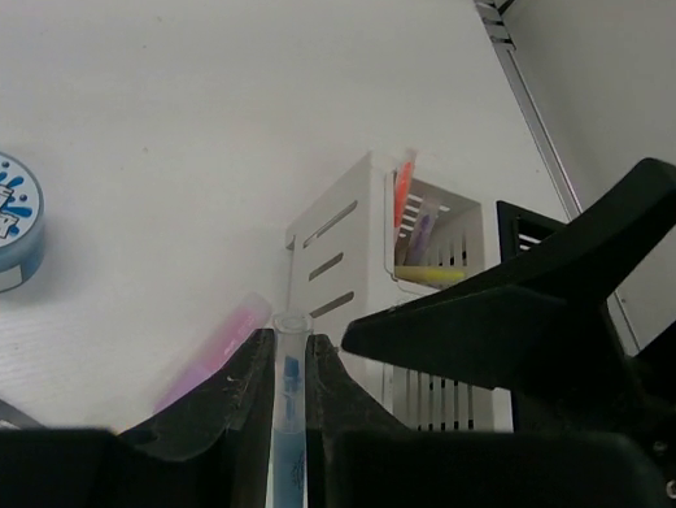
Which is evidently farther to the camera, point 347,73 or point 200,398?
point 347,73

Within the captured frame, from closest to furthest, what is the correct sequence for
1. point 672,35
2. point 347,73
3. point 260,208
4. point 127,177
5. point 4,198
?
point 4,198
point 127,177
point 260,208
point 347,73
point 672,35

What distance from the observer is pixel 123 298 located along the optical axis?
343 millimetres

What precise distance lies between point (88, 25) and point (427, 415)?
399mm

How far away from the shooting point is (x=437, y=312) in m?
0.178

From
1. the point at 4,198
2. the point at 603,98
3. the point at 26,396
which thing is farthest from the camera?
the point at 603,98

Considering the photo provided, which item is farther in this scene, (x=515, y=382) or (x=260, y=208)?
(x=260, y=208)

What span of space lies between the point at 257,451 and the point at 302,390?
5.3 cm

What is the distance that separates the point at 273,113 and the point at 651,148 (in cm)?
49.6

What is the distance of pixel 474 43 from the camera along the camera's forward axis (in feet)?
2.181

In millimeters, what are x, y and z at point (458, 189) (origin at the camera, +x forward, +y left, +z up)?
(355, -82, 44)

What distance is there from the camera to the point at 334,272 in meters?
0.330

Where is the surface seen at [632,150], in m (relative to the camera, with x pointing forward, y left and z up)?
(0.684, -0.381, 0.134)

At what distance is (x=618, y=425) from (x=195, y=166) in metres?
0.344

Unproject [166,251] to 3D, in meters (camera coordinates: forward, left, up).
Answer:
(0.370, 0.127, 0.002)

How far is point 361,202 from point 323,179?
0.500 feet

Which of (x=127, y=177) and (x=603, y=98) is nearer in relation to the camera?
(x=127, y=177)

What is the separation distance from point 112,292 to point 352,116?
0.292 metres

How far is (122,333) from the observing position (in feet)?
1.096

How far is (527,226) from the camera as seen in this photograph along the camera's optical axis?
384mm

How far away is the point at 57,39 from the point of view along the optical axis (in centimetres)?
38.6

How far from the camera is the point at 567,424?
176 millimetres

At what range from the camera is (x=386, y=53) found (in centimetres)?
57.2
